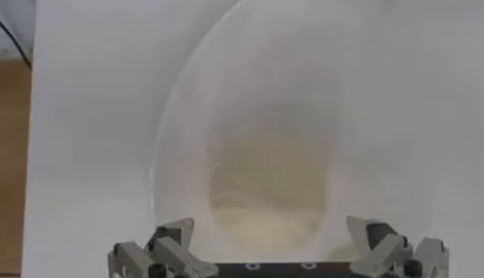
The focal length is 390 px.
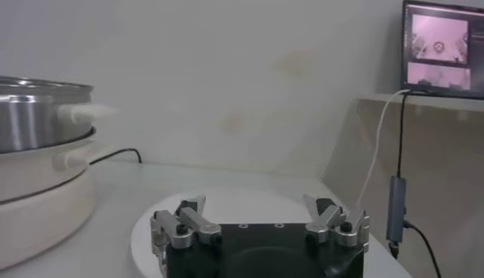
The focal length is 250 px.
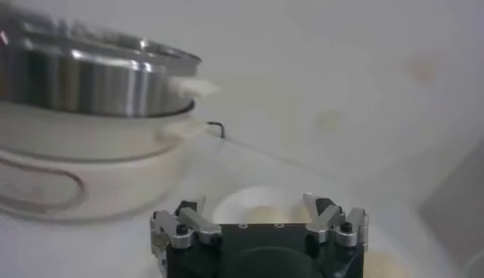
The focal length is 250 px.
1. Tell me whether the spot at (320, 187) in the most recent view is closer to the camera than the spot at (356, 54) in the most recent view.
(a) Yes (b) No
b
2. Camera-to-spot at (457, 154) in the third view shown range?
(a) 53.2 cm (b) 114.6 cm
a
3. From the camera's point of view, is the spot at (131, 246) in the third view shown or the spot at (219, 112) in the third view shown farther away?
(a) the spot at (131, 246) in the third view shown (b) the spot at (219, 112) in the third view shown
b
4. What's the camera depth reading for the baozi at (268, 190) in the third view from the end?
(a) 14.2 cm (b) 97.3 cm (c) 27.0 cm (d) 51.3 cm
c
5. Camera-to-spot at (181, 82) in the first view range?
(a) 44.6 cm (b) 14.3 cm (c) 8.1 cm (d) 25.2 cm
d
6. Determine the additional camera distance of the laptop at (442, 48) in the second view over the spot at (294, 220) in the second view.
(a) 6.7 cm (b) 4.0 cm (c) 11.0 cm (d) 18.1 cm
d
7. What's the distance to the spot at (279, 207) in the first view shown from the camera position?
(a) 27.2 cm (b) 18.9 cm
a
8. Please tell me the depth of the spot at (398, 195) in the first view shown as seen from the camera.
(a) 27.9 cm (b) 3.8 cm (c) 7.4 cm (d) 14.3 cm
a
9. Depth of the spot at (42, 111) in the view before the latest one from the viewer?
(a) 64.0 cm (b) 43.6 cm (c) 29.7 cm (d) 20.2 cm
c
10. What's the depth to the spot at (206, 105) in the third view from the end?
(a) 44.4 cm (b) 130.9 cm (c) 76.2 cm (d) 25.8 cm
d
